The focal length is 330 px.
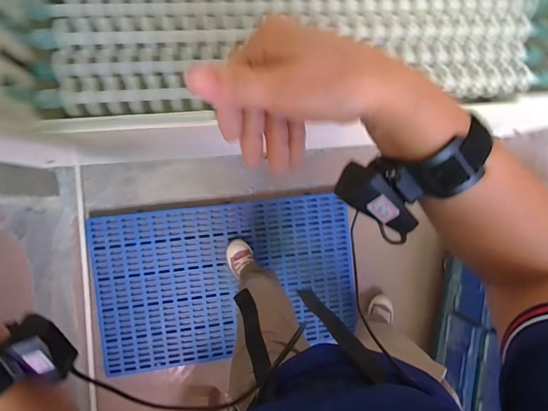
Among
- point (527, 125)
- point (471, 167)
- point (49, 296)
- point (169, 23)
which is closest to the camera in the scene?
point (471, 167)

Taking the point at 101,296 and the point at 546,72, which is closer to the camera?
the point at 546,72

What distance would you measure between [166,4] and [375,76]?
1.075ft

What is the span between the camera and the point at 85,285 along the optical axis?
1.187m

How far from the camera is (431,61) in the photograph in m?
0.447

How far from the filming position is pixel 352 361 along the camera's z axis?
0.430 metres

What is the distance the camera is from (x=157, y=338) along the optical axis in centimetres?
123.2

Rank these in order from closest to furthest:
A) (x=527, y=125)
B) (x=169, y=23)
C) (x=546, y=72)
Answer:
1. (x=169, y=23)
2. (x=546, y=72)
3. (x=527, y=125)

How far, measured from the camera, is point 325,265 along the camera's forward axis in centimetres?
132.7

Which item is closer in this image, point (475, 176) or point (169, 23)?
point (475, 176)

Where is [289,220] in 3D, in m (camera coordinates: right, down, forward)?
(0.061, 0.057, 1.300)

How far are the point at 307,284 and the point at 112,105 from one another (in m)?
1.069

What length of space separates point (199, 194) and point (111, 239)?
1.163 feet

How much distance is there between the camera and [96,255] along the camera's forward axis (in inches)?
46.83

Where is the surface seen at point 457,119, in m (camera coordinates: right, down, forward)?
(0.113, -0.053, 0.202)

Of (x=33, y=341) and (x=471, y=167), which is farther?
(x=33, y=341)

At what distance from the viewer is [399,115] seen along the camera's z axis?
7.74 inches

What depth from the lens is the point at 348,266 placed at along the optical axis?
4.391ft

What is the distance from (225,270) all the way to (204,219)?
21.1 centimetres

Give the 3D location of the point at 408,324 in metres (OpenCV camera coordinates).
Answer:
(0.549, 0.489, 1.353)

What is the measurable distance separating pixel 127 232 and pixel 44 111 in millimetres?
880

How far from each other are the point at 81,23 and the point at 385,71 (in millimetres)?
374

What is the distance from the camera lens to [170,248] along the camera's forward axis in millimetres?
1228
